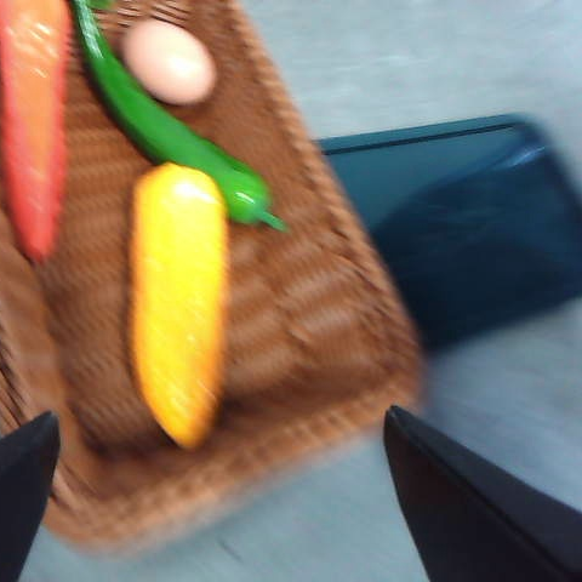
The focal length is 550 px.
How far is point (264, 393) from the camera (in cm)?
30.2
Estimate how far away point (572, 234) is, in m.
0.435
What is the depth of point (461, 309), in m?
0.373
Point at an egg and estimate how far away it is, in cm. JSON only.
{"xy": [169, 62], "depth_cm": 33.3}
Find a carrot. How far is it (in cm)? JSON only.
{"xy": [30, 115], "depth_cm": 28.0}
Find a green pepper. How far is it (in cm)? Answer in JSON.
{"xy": [172, 135], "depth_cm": 32.3}
